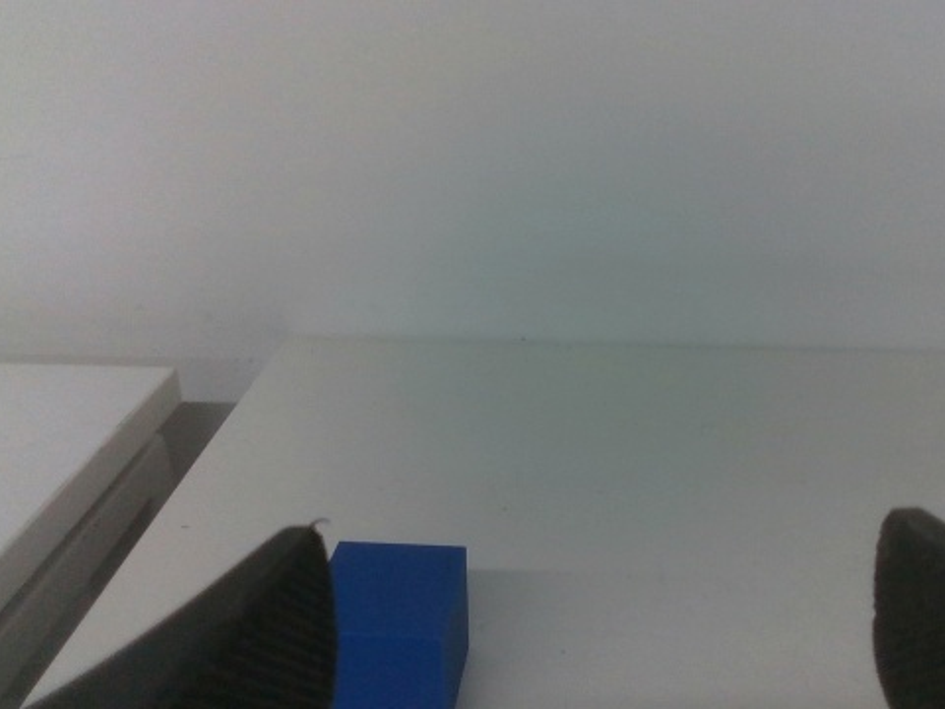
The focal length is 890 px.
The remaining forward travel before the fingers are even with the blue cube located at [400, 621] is 15.6 cm.
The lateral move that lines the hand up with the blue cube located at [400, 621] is 6.4 cm to the left.
